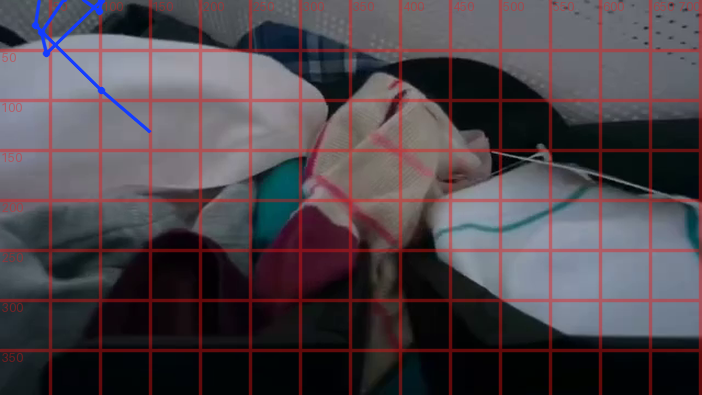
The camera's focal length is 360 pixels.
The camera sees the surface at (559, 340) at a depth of 1.5 inches.
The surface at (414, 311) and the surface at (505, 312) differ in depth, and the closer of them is the surface at (505, 312).
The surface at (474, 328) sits 2.4 inches from the camera.
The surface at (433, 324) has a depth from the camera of 3.1 inches.
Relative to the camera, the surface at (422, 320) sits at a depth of 3.4 inches.
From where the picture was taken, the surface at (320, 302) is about 2.7 inches away.
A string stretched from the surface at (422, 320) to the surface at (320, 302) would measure 1.2 inches.
